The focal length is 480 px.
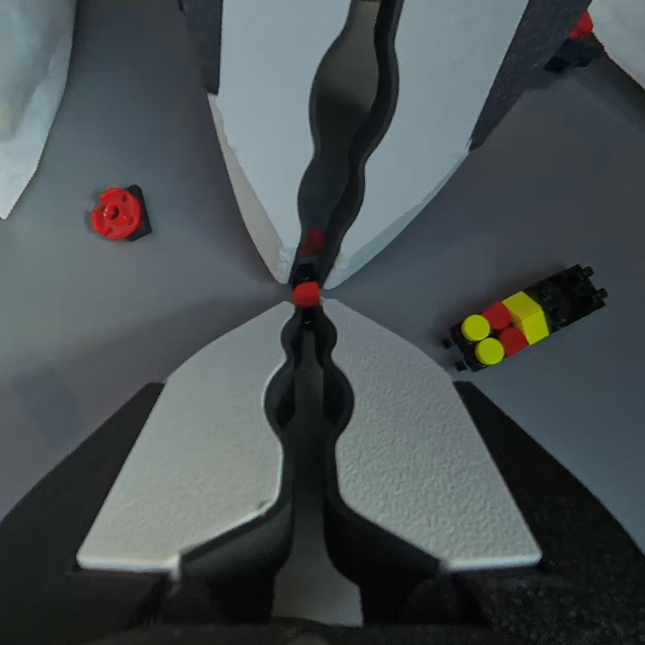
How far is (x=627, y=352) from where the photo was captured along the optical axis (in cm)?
15.8

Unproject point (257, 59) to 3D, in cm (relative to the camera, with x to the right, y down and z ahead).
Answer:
(-1.4, -5.7, 10.5)

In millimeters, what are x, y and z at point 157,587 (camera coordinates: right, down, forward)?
(-21, 34, 60)

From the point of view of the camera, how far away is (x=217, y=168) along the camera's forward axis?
16.2cm

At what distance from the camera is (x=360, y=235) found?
130 millimetres

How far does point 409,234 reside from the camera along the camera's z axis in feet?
0.532

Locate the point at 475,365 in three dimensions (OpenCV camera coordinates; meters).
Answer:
(0.046, 0.013, 0.145)

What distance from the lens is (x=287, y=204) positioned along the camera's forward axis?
0.123 metres

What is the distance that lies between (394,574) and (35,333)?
0.126 m

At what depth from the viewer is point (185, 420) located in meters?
0.086

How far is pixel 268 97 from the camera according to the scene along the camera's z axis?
0.358 ft

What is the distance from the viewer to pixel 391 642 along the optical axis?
5.1 centimetres

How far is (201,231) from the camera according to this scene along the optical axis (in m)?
0.156
